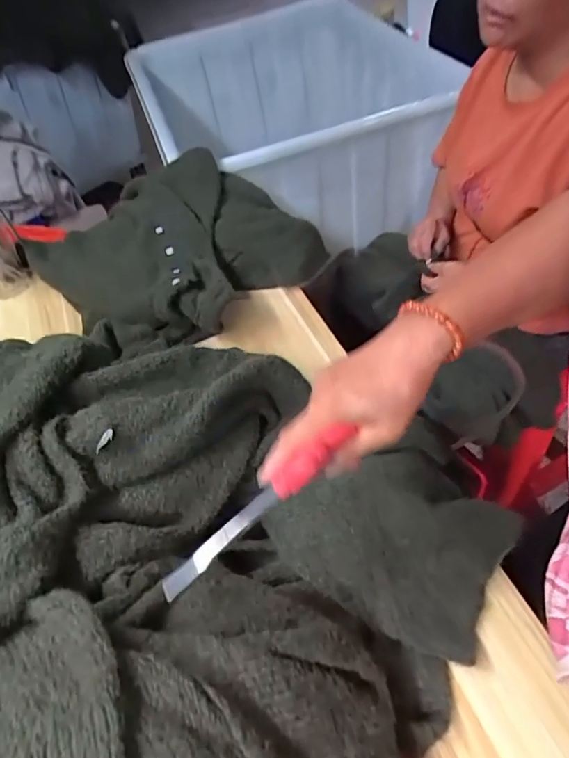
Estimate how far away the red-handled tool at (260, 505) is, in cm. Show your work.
Edges: (166, 600), (344, 424)
Real size across the view ≈ 17.6 cm
Size in the image = √((344 − 166)² + (600 − 424)²) = 250 px
Focal length ≈ 510 px
Depth = focal length × real size ÷ size in the image = 510 × 17.6 ÷ 250 = 35.9 cm
